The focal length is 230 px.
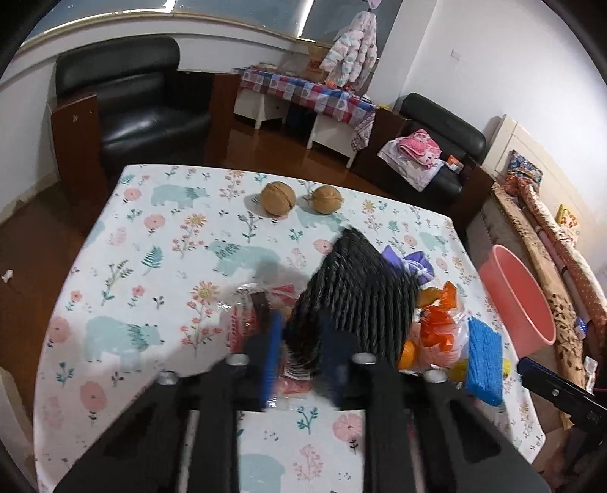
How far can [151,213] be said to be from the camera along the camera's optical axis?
201 millimetres

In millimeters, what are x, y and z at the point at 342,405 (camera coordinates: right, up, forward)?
(14, -49, 66)

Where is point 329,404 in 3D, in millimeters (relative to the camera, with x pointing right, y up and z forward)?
(19, -99, 134)

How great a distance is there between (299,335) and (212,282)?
0.089 m

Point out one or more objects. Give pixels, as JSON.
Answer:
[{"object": "black foam net", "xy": [357, 288]}]

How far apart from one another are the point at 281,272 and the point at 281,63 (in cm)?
259.8

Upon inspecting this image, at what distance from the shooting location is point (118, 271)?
0.149 meters

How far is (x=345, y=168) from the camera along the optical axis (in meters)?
1.633

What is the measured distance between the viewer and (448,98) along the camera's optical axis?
1.385 metres

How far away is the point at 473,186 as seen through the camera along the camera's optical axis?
1.156 meters

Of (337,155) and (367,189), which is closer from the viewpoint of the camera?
(367,189)

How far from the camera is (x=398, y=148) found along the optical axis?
1.276 meters

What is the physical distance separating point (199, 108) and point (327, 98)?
909mm

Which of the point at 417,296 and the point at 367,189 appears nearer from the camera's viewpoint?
the point at 417,296

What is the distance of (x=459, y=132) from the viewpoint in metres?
1.381

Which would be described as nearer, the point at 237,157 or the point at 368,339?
the point at 368,339

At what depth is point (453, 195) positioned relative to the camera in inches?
49.41

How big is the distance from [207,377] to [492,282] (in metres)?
0.378
